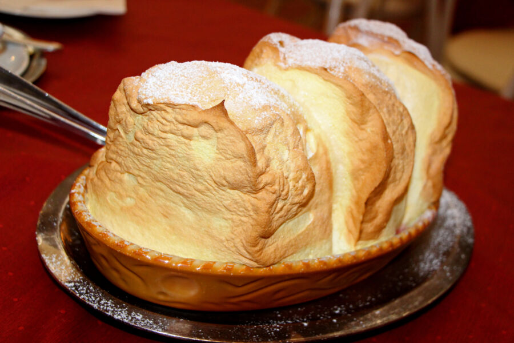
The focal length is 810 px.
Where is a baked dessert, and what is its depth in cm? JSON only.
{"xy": [252, 179], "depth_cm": 53.0}
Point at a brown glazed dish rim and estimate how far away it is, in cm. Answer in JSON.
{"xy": [235, 268], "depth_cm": 53.7}
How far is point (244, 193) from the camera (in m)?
0.539
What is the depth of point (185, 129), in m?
0.532
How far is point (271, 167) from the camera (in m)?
0.544
